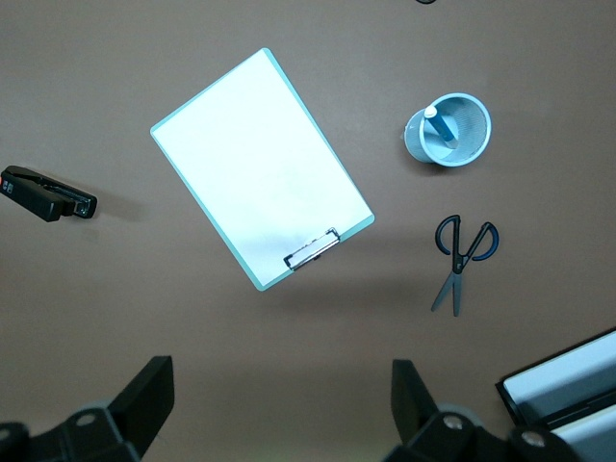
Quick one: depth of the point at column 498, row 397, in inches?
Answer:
Maybe 24.5 inches.
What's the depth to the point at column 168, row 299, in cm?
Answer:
Close to 62.2 centimeters.
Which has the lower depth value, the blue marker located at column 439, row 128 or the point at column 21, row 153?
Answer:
The blue marker located at column 439, row 128 is nearer the lens.
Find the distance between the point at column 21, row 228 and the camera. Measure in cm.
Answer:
61.3 centimeters from the camera.
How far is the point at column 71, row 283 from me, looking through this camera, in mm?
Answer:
624 millimeters or so.
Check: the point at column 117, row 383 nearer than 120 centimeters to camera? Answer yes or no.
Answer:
yes
